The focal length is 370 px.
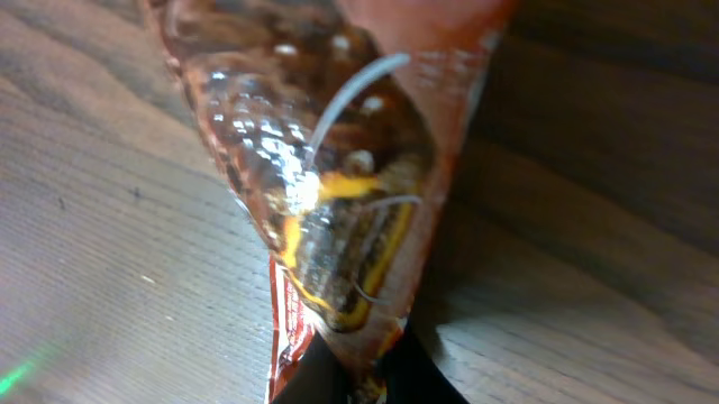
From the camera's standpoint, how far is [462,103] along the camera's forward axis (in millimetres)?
64

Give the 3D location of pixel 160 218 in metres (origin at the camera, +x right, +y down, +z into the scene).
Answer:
(-0.058, 0.005, 0.108)

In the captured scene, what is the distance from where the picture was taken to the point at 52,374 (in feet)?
0.637

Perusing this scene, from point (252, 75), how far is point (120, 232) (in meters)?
0.087

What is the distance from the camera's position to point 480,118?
0.067m

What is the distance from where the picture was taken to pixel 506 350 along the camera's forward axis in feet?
0.292

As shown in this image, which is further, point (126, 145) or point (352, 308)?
point (126, 145)

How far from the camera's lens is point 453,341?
3.67 inches

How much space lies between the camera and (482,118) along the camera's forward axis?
67mm

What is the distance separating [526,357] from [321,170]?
6.9 cm

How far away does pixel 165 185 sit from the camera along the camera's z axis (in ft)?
0.331

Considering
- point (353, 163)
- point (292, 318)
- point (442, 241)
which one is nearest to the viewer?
point (353, 163)

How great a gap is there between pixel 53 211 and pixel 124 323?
51 millimetres

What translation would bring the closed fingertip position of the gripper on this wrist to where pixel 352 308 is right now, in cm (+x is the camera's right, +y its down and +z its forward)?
(-0.1, -1.5, -2.6)

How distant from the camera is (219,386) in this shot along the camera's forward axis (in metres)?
0.142

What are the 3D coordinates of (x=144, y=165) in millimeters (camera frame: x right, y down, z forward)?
(-59, -10, 100)

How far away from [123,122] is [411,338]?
90 mm

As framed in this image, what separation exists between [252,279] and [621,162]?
0.307 feet

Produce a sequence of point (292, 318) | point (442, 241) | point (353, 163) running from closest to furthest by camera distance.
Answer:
1. point (353, 163)
2. point (442, 241)
3. point (292, 318)

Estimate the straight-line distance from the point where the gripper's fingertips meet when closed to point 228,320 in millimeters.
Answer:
49

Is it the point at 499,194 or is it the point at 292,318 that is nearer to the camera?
the point at 499,194

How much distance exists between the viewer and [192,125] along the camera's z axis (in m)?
0.088

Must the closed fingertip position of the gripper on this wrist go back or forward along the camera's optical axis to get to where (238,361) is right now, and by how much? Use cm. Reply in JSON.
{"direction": "forward", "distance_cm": 3.5}

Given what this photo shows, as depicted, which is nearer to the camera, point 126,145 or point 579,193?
point 579,193

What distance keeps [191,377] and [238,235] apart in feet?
0.277

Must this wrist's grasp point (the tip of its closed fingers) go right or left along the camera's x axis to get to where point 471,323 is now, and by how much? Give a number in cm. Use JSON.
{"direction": "right", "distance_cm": 2.8}

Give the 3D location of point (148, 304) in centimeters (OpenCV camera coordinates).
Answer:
(-7.5, 3.8, 13.2)
